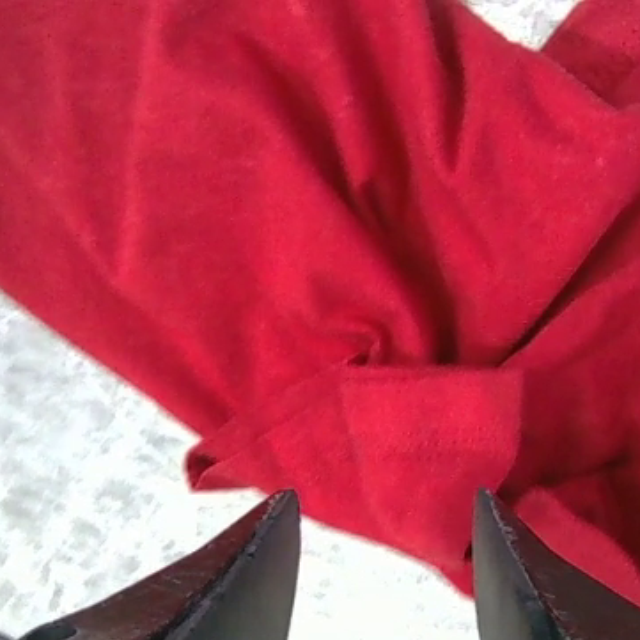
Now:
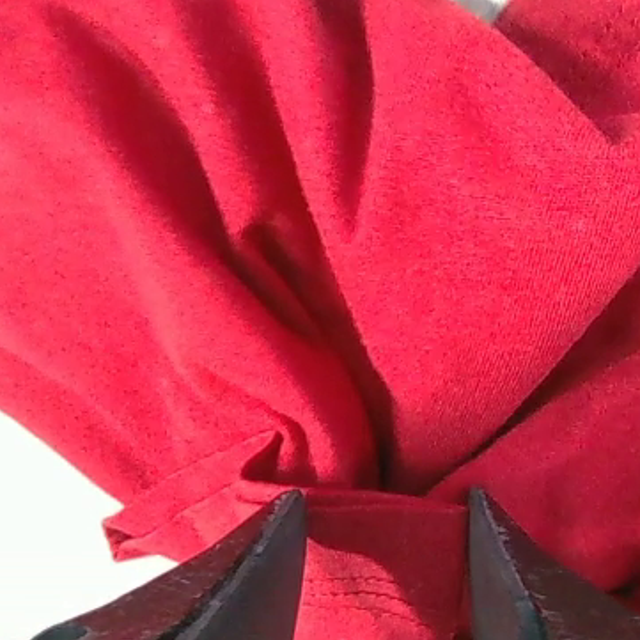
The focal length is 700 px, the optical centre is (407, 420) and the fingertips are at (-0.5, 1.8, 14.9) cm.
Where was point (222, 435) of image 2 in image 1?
[306, 367]
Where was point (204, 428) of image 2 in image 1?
[290, 363]
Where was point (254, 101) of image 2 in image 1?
[377, 99]
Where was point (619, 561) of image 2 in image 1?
[618, 430]
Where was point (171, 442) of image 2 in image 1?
[257, 379]
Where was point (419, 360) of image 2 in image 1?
[484, 265]
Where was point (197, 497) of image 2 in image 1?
[278, 420]
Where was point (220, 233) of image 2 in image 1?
[345, 189]
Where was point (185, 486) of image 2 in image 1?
[268, 413]
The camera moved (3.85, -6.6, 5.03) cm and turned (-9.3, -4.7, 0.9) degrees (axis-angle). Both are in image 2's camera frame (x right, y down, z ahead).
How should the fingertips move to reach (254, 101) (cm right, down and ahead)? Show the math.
Match in image 1: (377, 99)
Lens distortion: small
Without the rotation = (377, 99) rotated by (9.3, 4.7, -0.9) degrees = (428, -51)
Disparity in x = 428 - 254 = 174 px
Pixels from centre = 428 - 407 = 21 px
Depth = (focal length * move right - pixels from centre * move ahead) / disparity = (700 * 3.85 - 21 * 5.03) / 174 = (2695 - 105.63) / 174 = 2589.37 / 174 = 14.9 cm
Right of the camera = (x - centre x) * depth / focal length = (254 - 407) * 14.9 / 700 = -3.3 cm
Down from the camera = (y - centre y) * depth / focal length = (101 - 420) * 14.9 / 700 = -6.8 cm
Offset = (right, down, depth) - fingertips = (-3.3, -6.8, 14.9) - (-0.5, 1.8, 14.9) = (-2.8, -8.6, 0.0) cm
Between the fingers? no
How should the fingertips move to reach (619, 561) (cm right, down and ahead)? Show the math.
Match in image 1: (618, 430)
Lens distortion: small
Without the rotation = (618, 430) rotated by (9.3, 4.7, -0.9) degrees = (685, 310)
Disparity in y = 310 - 561 = -251 px
Pixels from centre = 310 - 420 = -110 px
Depth = (focal length * move down - pixels from centre * move ahead) / disparity = (700 * (-6.6) - (-110) * 5.03) / (-251) = (-4620 - (-553.3)) / (-251) = -4066.7 / (-251) = 16.2 cm
Right of the camera = (x - centre x) * depth / focal length = (619 - 407) * 16.2 / 700 = 4.9 cm
Down from the camera = (y - centre y) * depth / focal length = (561 - 420) * 16.2 / 700 = 3.3 cm
Offset = (right, down, depth) - fingertips = (4.9, 3.3, 16.2) - (-0.5, 1.8, 14.9) = (5.4, 1.5, 1.3) cm
Between the fingers? no
